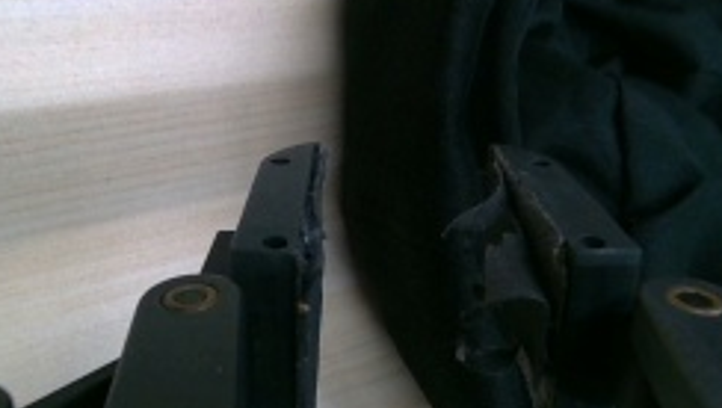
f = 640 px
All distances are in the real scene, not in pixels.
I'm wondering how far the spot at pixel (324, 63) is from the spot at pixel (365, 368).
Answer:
0.083 m
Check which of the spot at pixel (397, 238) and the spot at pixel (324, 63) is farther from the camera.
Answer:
The spot at pixel (324, 63)
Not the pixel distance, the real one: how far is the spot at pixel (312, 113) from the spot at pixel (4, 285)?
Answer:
0.083 m
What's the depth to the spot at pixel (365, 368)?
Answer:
0.176 m
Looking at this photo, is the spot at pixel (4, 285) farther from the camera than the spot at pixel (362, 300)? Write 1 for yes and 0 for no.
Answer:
0
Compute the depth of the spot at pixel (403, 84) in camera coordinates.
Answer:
0.142 m
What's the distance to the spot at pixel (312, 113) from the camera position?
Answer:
0.171 m
